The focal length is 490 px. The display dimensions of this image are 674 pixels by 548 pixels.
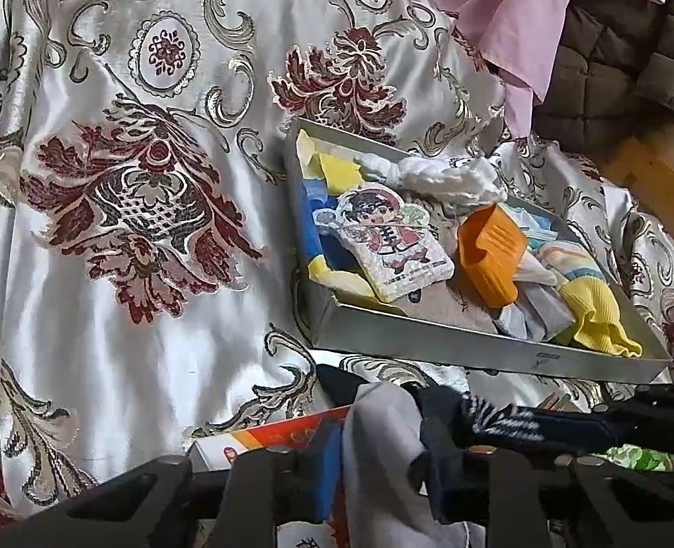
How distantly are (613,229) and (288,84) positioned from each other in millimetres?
463

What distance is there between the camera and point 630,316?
44.9cm

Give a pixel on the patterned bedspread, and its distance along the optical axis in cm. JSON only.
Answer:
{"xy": [125, 224], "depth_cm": 24.4}

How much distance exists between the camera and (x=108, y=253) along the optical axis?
22.2 centimetres

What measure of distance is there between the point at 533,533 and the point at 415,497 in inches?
2.95

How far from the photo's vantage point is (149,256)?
0.243 metres

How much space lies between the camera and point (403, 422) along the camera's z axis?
0.148 metres

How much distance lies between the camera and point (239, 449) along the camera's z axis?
155mm

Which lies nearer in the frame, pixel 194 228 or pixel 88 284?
pixel 88 284

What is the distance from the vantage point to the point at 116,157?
10.85 inches

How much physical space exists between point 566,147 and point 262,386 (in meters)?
0.742

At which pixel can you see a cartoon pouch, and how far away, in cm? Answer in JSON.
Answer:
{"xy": [392, 242], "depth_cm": 32.3}

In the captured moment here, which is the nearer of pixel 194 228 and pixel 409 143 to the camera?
pixel 194 228

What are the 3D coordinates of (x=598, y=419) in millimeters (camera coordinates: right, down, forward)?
(115, 63, 190)

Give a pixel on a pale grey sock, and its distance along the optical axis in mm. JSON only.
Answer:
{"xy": [387, 490], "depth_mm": 139}

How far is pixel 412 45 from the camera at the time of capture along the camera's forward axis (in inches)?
21.46

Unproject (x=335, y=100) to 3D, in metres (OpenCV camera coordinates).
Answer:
(-0.005, -0.187, 0.513)

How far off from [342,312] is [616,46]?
78.4cm

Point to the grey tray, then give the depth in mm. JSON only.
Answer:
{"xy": [481, 348], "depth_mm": 304}

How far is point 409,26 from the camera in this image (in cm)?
55.1

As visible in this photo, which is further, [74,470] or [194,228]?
[194,228]
